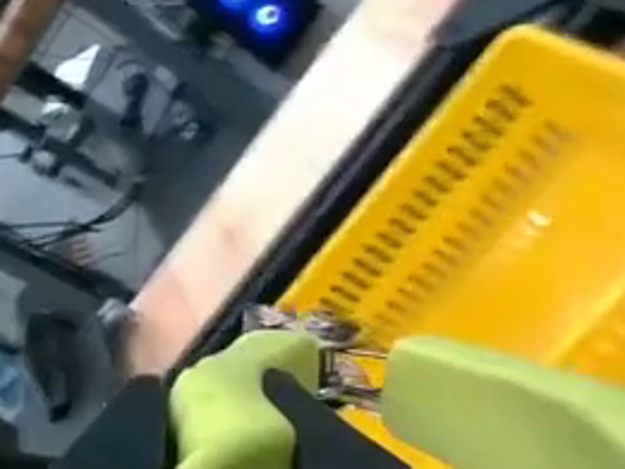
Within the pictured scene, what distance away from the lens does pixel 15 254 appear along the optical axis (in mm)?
1665

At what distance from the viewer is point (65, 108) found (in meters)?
2.96

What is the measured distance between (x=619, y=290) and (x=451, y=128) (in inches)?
4.19

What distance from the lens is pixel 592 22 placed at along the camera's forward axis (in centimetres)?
35.4

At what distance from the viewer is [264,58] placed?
2478 millimetres

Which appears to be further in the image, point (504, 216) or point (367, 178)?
point (367, 178)

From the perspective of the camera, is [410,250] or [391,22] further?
[391,22]

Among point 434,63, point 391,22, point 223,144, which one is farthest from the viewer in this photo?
point 223,144

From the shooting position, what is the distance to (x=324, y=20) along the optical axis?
2471 mm

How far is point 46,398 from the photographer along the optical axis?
51.2cm

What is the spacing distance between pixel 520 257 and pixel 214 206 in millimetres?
253

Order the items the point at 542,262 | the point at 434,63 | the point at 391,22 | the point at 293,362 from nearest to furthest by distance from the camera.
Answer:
the point at 293,362, the point at 542,262, the point at 434,63, the point at 391,22

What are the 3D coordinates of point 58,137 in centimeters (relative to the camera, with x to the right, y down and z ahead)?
(-97.3, -37.8, 289.5)

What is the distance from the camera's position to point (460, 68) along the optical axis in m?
0.40

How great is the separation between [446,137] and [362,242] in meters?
0.05

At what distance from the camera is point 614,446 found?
85 mm

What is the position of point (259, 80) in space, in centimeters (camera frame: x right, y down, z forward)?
(-17.4, -48.1, 248.6)

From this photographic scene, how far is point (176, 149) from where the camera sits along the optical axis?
230.6 cm

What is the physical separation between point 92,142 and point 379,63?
8.416 feet

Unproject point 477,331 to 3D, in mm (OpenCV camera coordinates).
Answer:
(63, 39, 326)

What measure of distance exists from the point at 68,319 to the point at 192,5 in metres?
1.87

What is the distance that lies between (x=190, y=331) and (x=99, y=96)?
2730 millimetres

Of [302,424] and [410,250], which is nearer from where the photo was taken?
[302,424]
